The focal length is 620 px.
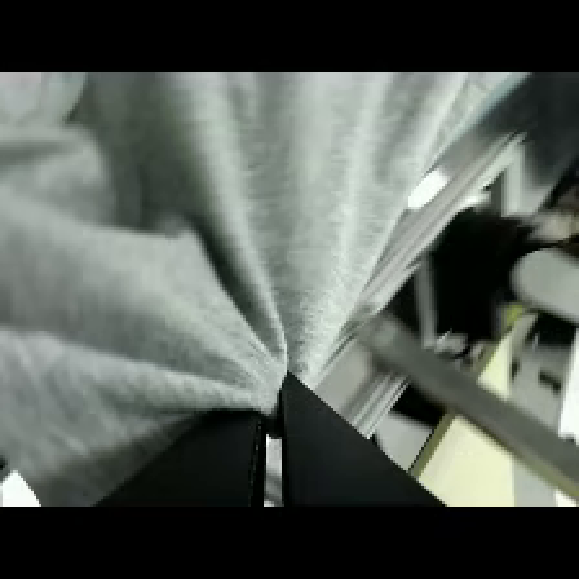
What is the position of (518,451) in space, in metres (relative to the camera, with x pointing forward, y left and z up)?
(0.448, -0.179, -0.109)

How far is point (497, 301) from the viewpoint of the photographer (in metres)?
0.654

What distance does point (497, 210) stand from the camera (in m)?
0.809

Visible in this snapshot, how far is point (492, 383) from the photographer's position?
2.921 feet

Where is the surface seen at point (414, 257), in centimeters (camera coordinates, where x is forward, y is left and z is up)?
(64.1, -15.0, 4.4)

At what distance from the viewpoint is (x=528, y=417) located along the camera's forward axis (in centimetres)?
46.6

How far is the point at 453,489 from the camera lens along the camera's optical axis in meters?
0.866

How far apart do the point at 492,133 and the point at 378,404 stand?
35.5 cm

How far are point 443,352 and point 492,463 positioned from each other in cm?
31.6

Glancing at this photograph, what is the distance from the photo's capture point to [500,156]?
745 millimetres

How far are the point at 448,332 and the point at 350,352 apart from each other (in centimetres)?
16.9

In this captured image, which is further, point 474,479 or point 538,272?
point 474,479

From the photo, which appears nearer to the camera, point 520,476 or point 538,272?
point 538,272

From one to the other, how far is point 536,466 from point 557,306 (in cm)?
21.5

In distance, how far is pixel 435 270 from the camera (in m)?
0.682

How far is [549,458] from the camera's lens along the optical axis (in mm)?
433

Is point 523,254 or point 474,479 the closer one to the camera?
point 523,254

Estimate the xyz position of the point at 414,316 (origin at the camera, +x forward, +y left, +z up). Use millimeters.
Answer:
(693, -162, -19)

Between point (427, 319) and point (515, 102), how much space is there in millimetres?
303

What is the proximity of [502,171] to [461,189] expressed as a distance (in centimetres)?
11.5

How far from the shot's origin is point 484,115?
0.710 m
